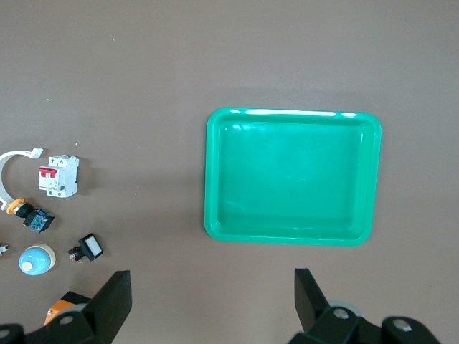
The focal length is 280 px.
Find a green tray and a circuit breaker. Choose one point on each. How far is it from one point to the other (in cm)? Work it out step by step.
Green tray: pixel (292, 173), depth ~ 56.1 cm
Circuit breaker: pixel (58, 175), depth ~ 51.3 cm
Offset across the image ~ 44.5 cm
Depth offset = 56.1 - 51.3 = 4.8 cm
Straight-line distance = sqrt(offset across the image**2 + depth offset**2) = sqrt(44.5**2 + 4.8**2) = 44.8 cm
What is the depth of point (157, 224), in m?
0.585
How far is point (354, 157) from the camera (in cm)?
55.2
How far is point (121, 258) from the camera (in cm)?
59.8
